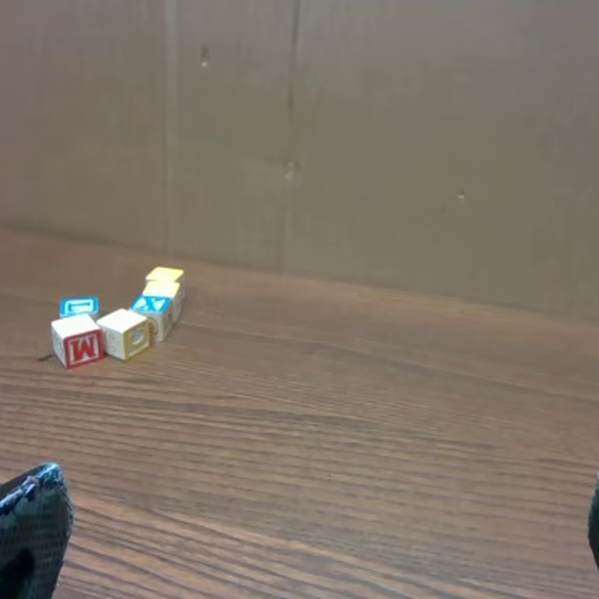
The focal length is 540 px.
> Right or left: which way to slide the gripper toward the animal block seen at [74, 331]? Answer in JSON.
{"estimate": "left"}
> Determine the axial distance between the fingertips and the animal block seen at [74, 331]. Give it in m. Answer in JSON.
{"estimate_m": 0.306}
